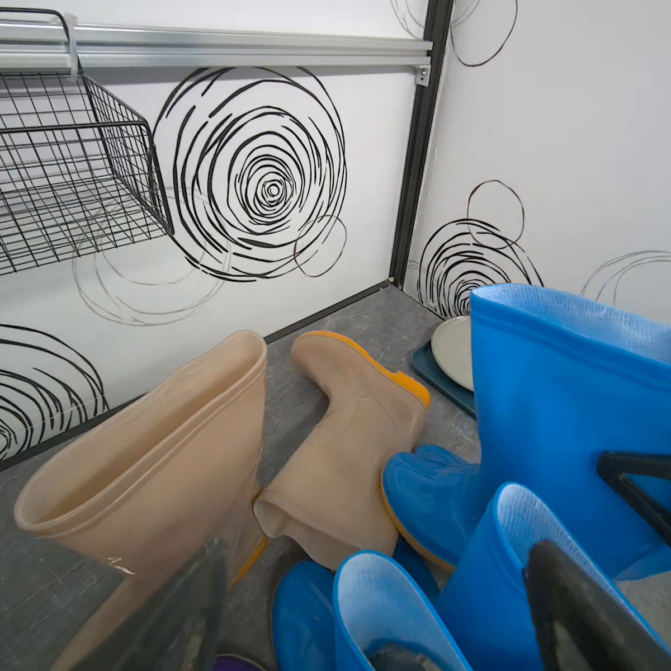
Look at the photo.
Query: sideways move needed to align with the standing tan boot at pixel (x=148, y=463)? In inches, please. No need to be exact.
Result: 6 left
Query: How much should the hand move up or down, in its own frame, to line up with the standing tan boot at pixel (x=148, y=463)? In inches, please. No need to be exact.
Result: 3 down
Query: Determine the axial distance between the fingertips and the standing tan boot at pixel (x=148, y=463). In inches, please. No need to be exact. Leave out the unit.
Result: 4
